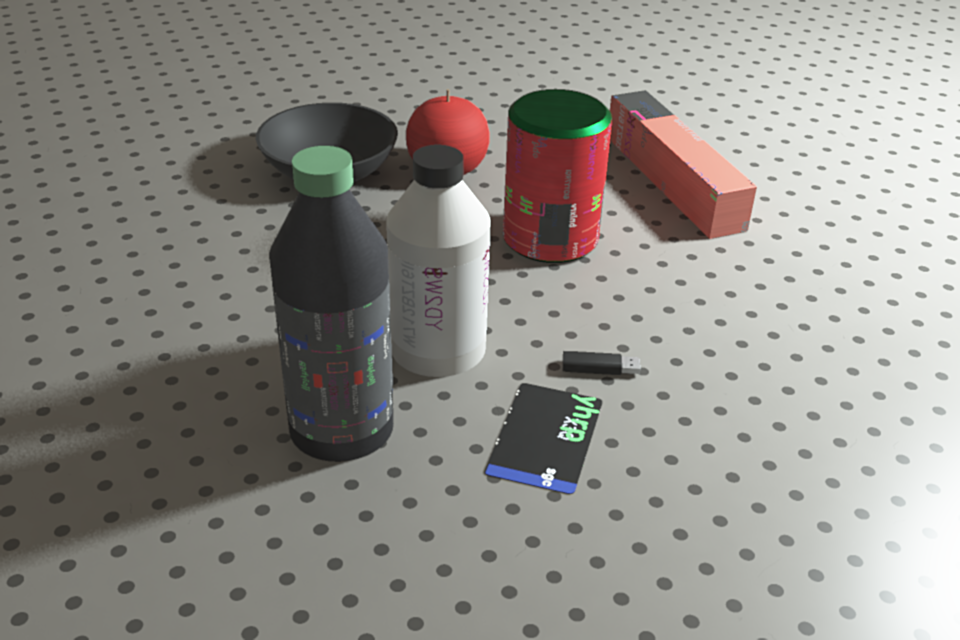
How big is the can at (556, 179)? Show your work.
Physical size ≈ 12.6 cm
Edges: (553, 262), (560, 89)
Size in the image = √((560 − 553)² + (262 − 89)²) = 173 px
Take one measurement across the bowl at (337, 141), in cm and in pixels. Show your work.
Physical size ≈ 11.4 cm
Edges: (256, 139), (394, 143)
Size in the image = √((394 − 256)² + (143 − 139)²) = 138 px
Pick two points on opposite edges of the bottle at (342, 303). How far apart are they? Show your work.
Physical size ≈ 6.2 cm
Edges: (274, 306), (389, 301)
Size in the image = √((389 − 274)² + (306 − 301)²) = 115 px
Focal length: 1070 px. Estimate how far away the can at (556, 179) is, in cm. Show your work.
Distance = focal length × physical size / size in the image = 1070 × 12.6 / 173 = 77.9 cm
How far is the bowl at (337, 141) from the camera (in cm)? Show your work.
Distance = focal length × physical size / size in the image = 1070 × 11.4 / 138 = 88.4 cm
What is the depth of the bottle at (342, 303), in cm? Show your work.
Distance = focal length × physical size / size in the image = 1070 × 6.2 / 115 = 57.7 cm
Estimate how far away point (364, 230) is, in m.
0.56
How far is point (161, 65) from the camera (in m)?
1.06
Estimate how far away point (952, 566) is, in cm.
57.4
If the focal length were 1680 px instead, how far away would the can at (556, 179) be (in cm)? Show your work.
Distance = focal length × physical size / size in the image = 1680 × 12.6 / 173 = 122.4 cm
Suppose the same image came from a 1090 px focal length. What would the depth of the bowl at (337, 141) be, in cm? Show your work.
Distance = focal length × physical size / size in the image = 1090 × 11.4 / 138 = 90.0 cm
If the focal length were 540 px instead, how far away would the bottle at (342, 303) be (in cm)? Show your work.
Distance = focal length × physical size / size in the image = 540 × 6.2 / 115 = 29.1 cm
